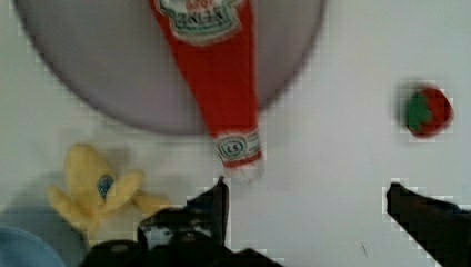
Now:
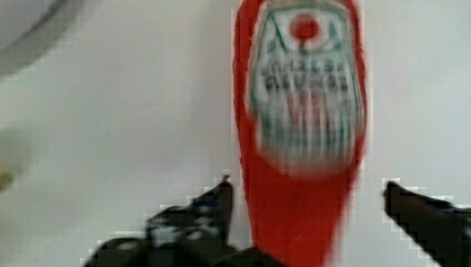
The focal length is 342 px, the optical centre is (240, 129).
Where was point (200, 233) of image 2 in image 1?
on the gripper
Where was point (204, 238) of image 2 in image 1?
on the gripper
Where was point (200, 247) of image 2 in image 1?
on the gripper
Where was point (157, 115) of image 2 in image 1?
out of view
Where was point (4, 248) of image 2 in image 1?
out of view
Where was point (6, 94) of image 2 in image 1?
out of view
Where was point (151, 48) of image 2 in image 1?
out of view
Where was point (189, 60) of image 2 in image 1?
out of view
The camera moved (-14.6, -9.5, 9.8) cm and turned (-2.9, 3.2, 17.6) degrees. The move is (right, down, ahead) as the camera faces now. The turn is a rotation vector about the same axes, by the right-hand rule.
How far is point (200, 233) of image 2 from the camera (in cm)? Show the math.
In image 1: it moves with the camera, so can't triangulate
Depth by eye: about 10.4 cm
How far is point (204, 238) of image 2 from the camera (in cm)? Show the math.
In image 1: it moves with the camera, so can't triangulate
Depth by eye: about 10.2 cm
